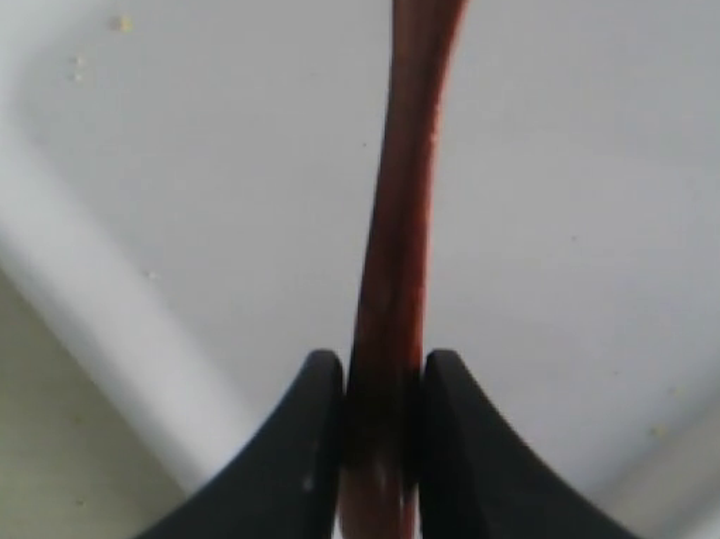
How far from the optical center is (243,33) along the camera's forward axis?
15.6 cm

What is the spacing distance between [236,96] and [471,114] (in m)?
0.054

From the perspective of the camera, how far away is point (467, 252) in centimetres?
16.0

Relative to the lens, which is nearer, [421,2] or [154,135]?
[421,2]

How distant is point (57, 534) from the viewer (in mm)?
169

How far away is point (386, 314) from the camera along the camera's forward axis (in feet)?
0.349

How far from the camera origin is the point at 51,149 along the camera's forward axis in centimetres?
15.9

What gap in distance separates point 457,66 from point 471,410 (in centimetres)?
8.9

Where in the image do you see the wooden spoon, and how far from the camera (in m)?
(399, 190), 0.106 m

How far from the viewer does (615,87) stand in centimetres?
15.6

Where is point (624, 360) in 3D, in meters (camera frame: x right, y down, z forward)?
(0.062, 0.021, 0.162)

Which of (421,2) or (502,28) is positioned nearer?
(421,2)

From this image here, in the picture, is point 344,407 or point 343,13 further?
point 343,13

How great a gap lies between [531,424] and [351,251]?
0.058 metres

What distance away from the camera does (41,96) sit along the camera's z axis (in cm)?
15.8

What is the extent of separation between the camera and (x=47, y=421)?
166mm

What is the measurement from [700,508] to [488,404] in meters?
0.090

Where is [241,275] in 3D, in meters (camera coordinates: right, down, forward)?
(-0.027, 0.001, 0.161)
